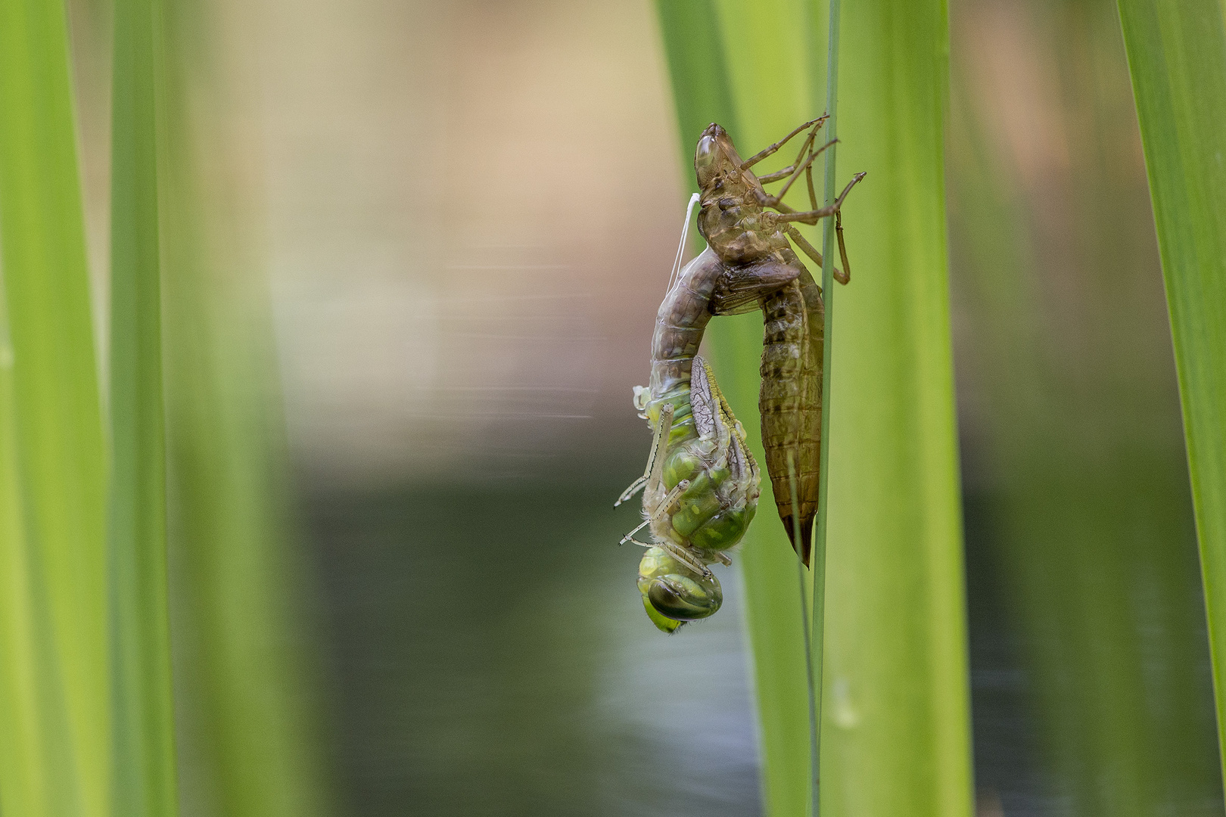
The point at <32, 629> and the emerging dragonfly at pixel <690, 396> are 7.7 cm apart.
The distance from the camera to the emerging dragonfly at pixel <690, 396> comes out to 12.5 cm.
The 3D distance between the point at <714, 11> and the point at <1169, 60> comes to 4.2 cm.
